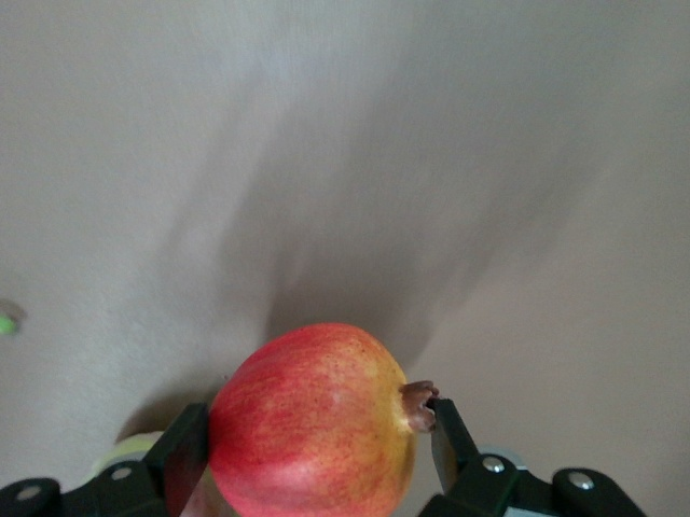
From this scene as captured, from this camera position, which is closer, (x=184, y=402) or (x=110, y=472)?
(x=110, y=472)

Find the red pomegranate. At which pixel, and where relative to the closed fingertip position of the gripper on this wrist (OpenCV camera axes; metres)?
[313,425], offset (0.000, -0.008, -0.034)

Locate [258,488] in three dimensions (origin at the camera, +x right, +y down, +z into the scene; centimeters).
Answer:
(-2.8, 7.2, 13.0)

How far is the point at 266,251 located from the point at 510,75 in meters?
0.136

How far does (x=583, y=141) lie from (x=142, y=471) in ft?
0.727

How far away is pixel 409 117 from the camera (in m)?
0.185

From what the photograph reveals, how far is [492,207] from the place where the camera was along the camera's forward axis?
20.0 centimetres

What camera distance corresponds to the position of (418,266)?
20.2 cm

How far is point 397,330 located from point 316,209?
7.2 centimetres

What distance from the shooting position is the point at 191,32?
16.4cm

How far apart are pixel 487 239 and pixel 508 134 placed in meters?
0.050

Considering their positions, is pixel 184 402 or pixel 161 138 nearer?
pixel 161 138

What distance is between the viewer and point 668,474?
0.838 ft

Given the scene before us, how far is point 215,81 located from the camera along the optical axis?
16.9cm

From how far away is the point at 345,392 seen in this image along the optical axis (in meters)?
0.135

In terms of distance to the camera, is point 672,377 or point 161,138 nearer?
point 161,138

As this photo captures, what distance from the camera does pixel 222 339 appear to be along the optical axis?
0.637 feet

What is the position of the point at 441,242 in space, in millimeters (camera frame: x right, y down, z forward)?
(45, -8, 201)
